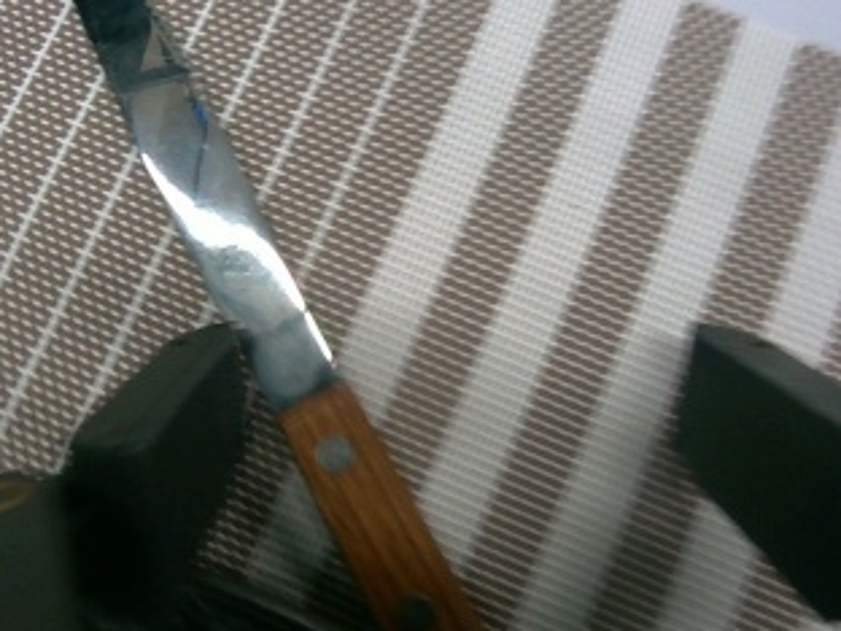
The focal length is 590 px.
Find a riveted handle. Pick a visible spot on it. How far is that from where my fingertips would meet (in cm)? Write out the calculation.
Where the fingertips would meet: pixel (452, 357), depth: about 11.2 cm
Riveted handle: pixel (400, 570), depth: about 8.0 cm
Forward = object depth - fingertip depth = 8.0 - 11.2 = -3.2 cm
Right of the fingertips: about -1.0 cm
Down from the fingertips: about 2.7 cm
Total distance = sqrt(forward^2 + right^2 + down^2) = sqrt((-3.2)^2 + (-1.0)^2 + 2.7^2) = 4.3 cm
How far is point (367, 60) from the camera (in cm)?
11.1
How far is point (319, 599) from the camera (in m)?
0.099
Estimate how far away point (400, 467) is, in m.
0.102
